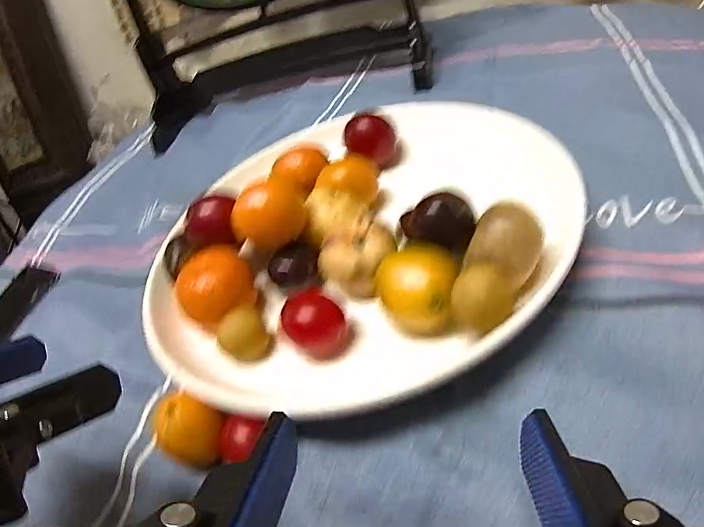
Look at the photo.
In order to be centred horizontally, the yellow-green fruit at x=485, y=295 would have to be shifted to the left.
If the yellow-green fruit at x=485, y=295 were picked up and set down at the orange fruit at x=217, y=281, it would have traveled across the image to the left.
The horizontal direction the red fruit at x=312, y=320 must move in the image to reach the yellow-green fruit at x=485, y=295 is right.
